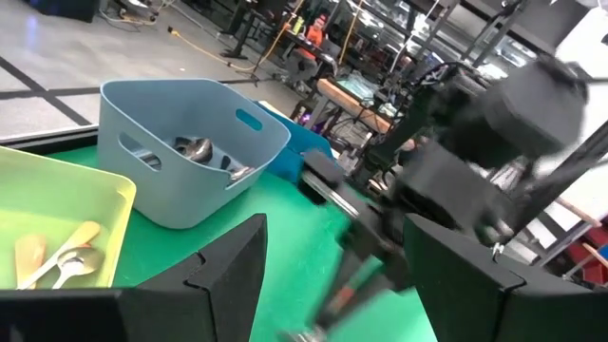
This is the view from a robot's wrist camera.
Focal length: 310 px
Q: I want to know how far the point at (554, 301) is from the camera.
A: Roughly 0.049 m.
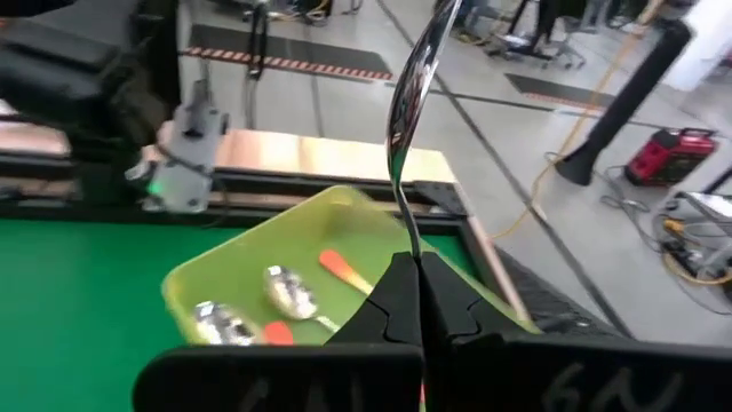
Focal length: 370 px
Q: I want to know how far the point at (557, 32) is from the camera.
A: Roughly 4.737 m.
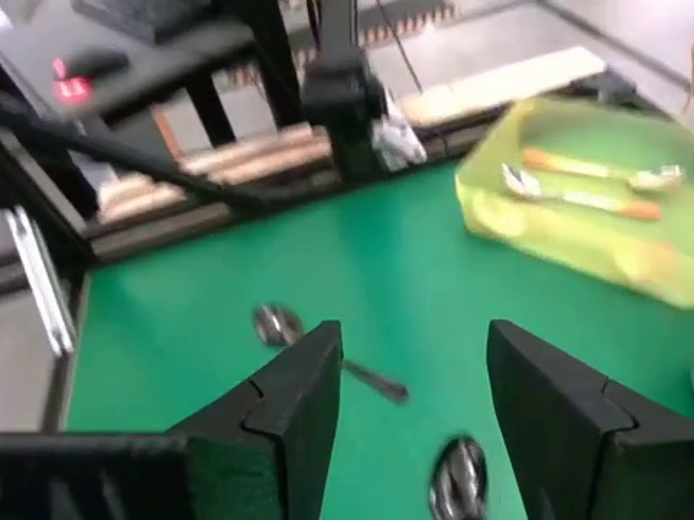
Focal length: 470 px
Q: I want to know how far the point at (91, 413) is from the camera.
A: Roughly 0.446 m.
